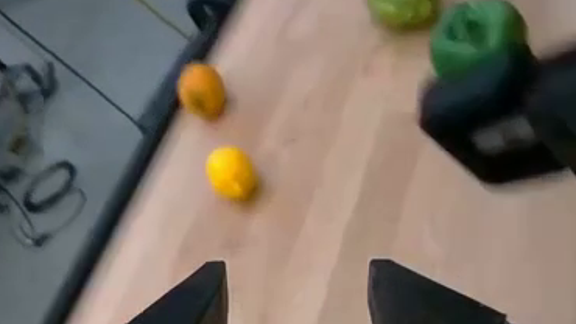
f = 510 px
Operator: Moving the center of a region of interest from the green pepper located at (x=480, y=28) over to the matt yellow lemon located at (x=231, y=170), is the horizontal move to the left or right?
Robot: left
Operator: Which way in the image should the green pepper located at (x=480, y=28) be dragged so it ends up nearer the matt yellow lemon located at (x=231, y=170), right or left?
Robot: left
